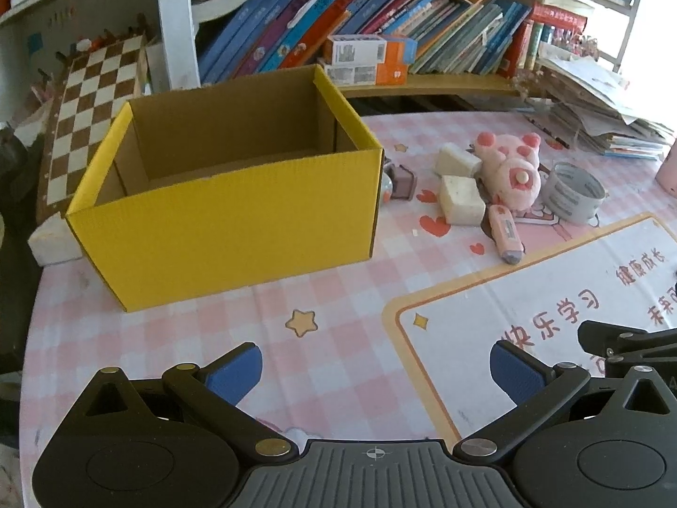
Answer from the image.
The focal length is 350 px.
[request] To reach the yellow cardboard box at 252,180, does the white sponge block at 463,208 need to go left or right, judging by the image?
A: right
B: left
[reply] B
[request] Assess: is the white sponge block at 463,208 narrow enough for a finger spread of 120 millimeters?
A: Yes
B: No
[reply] A
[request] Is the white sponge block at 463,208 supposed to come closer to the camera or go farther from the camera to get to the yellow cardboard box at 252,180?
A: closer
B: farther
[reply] A
